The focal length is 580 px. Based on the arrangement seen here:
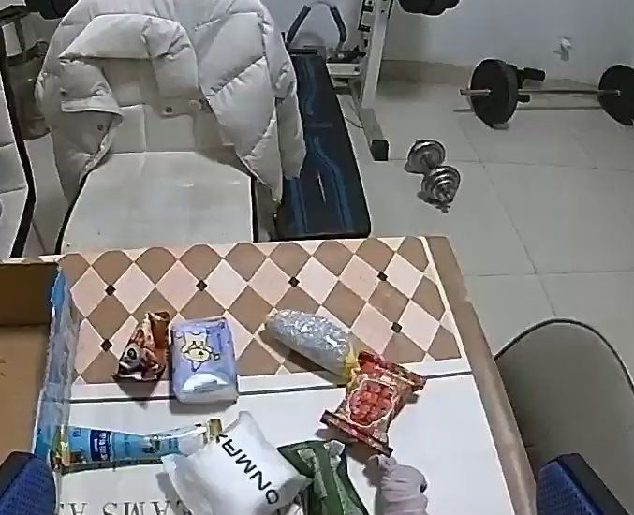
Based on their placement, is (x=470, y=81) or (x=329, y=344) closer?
(x=329, y=344)

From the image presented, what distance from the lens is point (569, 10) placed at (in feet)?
7.831

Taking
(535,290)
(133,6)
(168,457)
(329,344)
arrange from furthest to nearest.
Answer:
(535,290)
(133,6)
(329,344)
(168,457)

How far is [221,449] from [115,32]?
0.981 m

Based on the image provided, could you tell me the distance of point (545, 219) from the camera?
202.2 centimetres

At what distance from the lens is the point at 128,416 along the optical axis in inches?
23.42

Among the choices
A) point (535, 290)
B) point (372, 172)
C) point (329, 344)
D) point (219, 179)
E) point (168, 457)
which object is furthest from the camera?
point (372, 172)

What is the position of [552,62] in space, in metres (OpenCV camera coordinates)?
(1.181, -0.986, 2.605)

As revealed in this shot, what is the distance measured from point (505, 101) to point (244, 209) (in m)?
1.491

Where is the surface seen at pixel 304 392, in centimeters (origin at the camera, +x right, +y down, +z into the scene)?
(-1.3, 15.3, 64.1)

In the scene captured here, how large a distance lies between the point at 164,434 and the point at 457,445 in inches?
12.68

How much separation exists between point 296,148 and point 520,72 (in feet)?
5.167

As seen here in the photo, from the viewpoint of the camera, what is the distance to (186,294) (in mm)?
715

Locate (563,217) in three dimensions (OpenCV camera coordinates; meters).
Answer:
(0.931, -0.159, 2.042)

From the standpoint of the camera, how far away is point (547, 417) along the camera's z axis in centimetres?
60.6

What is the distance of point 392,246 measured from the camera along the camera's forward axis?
0.809 metres

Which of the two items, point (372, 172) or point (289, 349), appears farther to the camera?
point (372, 172)

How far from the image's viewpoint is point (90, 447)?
539mm

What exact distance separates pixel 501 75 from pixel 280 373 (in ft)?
6.591

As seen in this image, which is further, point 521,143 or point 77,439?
point 521,143

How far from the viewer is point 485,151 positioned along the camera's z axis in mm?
2269

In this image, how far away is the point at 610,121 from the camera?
263.8 centimetres

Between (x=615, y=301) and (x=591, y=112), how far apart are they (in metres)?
1.312
